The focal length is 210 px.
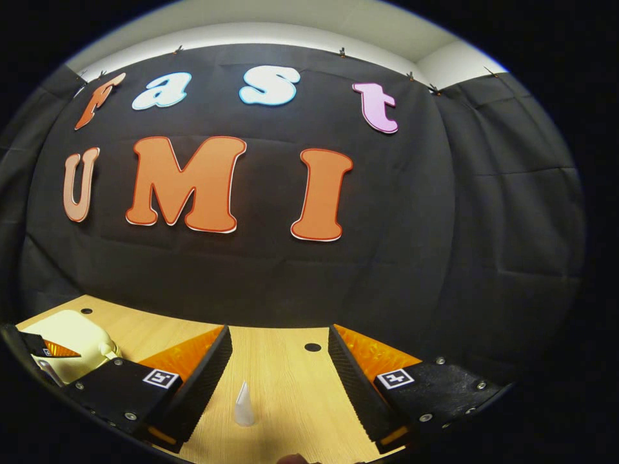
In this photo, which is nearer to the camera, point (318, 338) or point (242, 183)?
point (242, 183)

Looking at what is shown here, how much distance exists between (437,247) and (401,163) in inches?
15.18

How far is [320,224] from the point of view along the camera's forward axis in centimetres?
59.3

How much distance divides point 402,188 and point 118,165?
0.940m

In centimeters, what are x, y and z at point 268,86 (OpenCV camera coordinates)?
(-10.5, -53.5, 50.3)

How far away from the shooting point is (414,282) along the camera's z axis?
0.706m

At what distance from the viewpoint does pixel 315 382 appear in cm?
37.8

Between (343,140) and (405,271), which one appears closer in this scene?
(343,140)

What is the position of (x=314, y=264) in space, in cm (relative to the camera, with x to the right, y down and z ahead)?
(1.8, 10.9, 60.8)

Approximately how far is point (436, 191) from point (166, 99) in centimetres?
103.4

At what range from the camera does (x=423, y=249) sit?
70.0 cm

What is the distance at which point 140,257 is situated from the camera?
1.505ft

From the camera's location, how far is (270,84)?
0.503 metres

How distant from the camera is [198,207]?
483 mm

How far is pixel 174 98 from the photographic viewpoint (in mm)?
425

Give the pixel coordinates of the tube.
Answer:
[244, 406]

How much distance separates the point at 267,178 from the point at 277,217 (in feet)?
0.410
